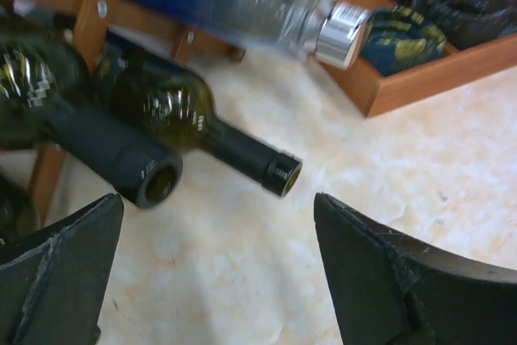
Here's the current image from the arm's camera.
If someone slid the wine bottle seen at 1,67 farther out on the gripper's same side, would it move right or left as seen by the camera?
Left
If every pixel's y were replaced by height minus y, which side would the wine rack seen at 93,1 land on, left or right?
Left
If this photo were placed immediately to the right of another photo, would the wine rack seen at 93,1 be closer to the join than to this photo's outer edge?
Yes
